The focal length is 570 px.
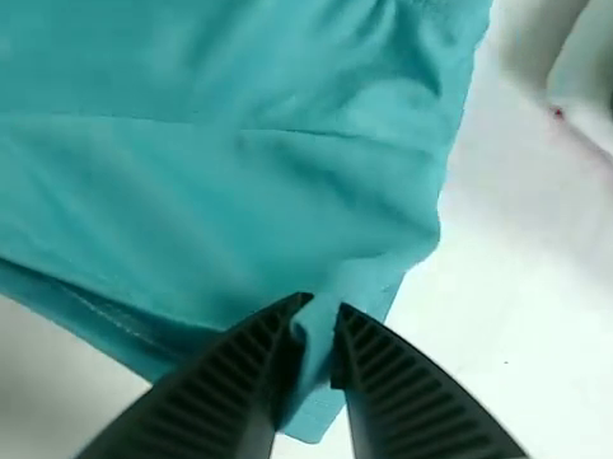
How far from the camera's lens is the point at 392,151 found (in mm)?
204

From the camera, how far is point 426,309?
0.755 feet

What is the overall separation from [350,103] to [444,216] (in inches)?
2.32

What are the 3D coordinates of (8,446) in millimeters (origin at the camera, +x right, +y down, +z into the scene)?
(-120, 88, 242)

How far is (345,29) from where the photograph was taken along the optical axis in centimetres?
21.1

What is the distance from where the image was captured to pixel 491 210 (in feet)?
0.73

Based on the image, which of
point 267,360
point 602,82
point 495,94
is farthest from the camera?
point 495,94

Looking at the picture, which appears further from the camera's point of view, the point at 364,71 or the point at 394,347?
the point at 364,71

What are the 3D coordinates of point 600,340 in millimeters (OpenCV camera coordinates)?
(122, 46, 231)

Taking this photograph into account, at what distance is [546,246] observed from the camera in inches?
8.86

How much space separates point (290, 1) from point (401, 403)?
15.9cm

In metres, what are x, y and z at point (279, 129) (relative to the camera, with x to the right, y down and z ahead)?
(-0.010, -0.036, 0.208)

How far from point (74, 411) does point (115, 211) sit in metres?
0.09

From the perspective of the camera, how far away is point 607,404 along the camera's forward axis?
235 mm

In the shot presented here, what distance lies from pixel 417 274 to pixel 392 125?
0.06 meters

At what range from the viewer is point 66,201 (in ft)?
0.68

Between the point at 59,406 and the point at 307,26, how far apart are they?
0.584 feet

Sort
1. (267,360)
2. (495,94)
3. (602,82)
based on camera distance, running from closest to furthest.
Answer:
(267,360), (602,82), (495,94)

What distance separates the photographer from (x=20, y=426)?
240 millimetres

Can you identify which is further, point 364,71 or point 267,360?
point 364,71

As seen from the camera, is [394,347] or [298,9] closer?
[394,347]

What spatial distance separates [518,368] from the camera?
233 millimetres

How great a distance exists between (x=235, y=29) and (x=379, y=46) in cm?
5.2
